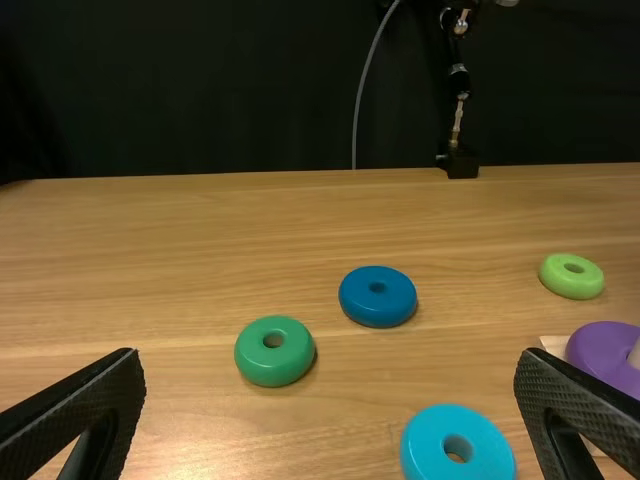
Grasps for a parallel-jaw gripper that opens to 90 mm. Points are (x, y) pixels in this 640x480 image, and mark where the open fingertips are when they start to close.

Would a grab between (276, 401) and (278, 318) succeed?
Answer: Yes

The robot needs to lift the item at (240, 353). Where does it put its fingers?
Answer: [[220, 363], [327, 349]]

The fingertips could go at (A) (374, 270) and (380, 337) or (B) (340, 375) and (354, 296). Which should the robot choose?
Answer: A

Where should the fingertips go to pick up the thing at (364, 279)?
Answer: [[326, 294], [427, 306]]

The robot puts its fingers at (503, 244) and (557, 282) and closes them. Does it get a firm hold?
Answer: No

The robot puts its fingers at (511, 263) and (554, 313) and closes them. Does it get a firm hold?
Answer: No

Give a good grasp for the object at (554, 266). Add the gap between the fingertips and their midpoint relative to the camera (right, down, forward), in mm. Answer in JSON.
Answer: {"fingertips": [[527, 267], [614, 297]], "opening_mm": 75, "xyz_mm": [232, 42, 368]}

